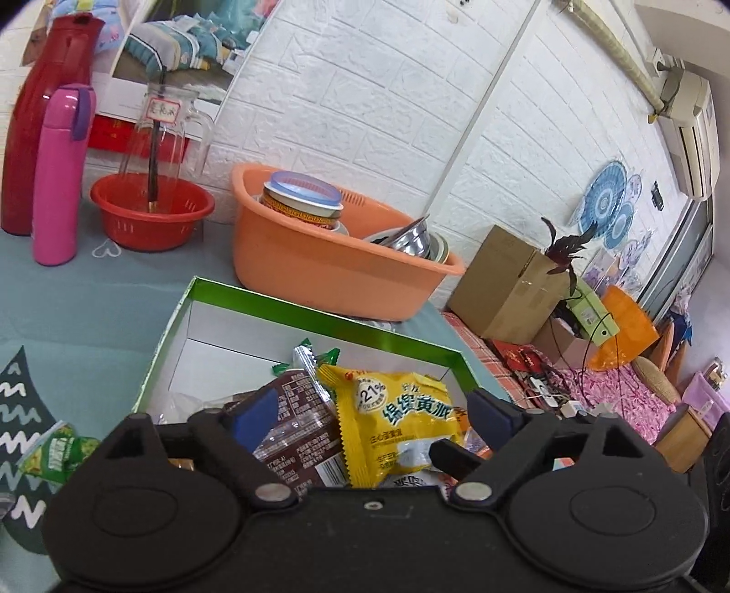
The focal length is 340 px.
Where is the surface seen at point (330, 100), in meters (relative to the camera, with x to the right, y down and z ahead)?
(-0.071, -0.344, 0.472)

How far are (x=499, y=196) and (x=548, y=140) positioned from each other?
0.207m

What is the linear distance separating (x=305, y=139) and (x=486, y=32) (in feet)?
1.386

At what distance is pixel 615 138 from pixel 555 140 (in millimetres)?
333

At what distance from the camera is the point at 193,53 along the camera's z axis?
0.318m

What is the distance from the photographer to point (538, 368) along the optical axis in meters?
0.794

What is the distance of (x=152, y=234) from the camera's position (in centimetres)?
33.8

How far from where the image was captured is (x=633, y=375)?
134.8cm

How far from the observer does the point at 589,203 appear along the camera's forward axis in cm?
88.7

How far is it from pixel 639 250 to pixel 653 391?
0.723 m

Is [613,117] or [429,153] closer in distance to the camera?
[429,153]

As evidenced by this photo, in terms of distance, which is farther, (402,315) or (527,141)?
(527,141)

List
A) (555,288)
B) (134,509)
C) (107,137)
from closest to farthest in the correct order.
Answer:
(134,509), (107,137), (555,288)

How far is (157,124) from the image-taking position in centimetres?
32.6

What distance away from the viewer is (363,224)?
60.7cm

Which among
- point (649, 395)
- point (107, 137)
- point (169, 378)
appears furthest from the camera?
point (649, 395)

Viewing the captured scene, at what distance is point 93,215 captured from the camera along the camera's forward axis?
0.354m

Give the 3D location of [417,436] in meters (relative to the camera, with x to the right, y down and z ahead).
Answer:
(0.025, 0.072, 0.187)

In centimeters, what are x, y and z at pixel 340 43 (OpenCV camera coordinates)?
(-5.3, -42.7, 41.2)

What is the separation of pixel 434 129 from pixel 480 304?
424mm

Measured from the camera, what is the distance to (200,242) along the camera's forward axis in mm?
434

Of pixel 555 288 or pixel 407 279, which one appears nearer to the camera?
pixel 407 279

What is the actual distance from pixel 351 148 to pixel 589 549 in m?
0.606
